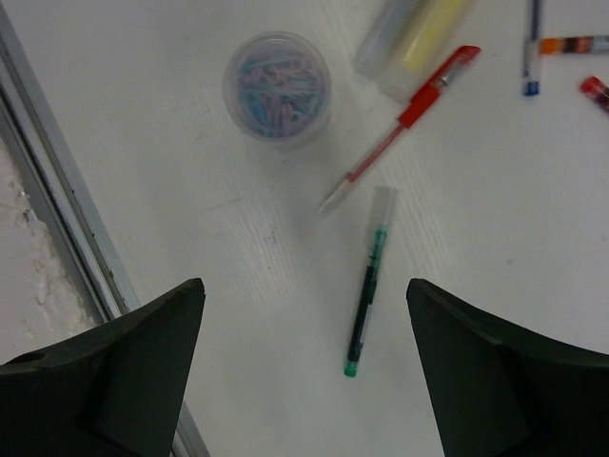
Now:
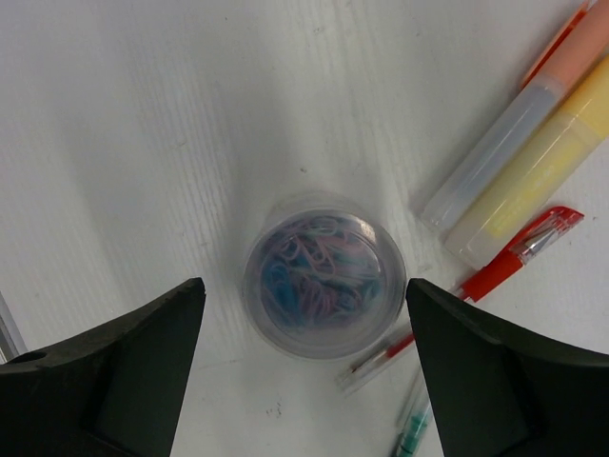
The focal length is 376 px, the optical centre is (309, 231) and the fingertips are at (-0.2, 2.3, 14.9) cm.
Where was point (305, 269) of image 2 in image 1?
[268, 90]
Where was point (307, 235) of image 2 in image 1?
[267, 66]
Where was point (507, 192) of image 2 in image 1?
[417, 33]
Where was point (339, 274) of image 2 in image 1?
[291, 90]
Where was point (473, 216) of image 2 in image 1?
[396, 59]
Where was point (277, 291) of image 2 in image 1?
[252, 109]
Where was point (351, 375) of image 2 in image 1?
[324, 203]
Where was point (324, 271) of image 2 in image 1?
[281, 90]
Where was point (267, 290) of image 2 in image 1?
[246, 108]
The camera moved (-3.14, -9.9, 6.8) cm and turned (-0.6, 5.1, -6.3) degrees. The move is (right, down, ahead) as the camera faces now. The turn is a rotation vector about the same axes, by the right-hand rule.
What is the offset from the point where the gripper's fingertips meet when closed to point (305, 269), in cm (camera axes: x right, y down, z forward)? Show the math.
Same point in image 1: (268, 90)
Lens distortion: small
Without the rotation = (268, 90) rotated by (0.6, -5.1, 6.3) degrees = (250, 78)
Disparity in y = 78 - 269 = -191 px
Pixels from centre = 78 - 231 = -153 px
Depth = (focal length * move down - pixels from centre * move ahead) / disparity = (376 * (-9.9) - (-153) * 6.8) / (-191) = (-3722.4 - (-1040.4)) / (-191) = -2682 / (-191) = 14.0 cm
Right of the camera = (x - centre x) * depth / focal length = (305 - 309) * 14.0 / 376 = -0.1 cm
Down from the camera = (y - centre y) * depth / focal length = (269 - 231) * 14.0 / 376 = 1.4 cm
Offset = (right, down, depth) - fingertips = (-0.1, 1.4, 14.0) - (-0.2, 2.3, 14.9) = (0.1, -0.9, -0.9) cm
Is that point where the fingertips would close? maybe
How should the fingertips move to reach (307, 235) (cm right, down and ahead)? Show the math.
Same point in image 1: (267, 66)
Lens distortion: small
Without the rotation = (267, 66) rotated by (0.6, -5.1, 6.3) degrees = (251, 54)
Disparity in y = 54 - 235 = -181 px
Pixels from centre = 54 - 231 = -177 px
Depth = (focal length * move down - pixels from centre * move ahead) / disparity = (376 * (-9.9) - (-177) * 6.8) / (-181) = (-3722.4 - (-1203.6)) / (-181) = -2518.8 / (-181) = 13.9 cm
Right of the camera = (x - centre x) * depth / focal length = (307 - 309) * 13.9 / 376 = -0.1 cm
Down from the camera = (y - centre y) * depth / focal length = (235 - 231) * 13.9 / 376 = 0.1 cm
Offset = (right, down, depth) - fingertips = (-0.1, 0.1, 13.9) - (-0.2, 2.3, 14.9) = (0.1, -2.2, -1.0) cm
Is that point where the fingertips would close? no
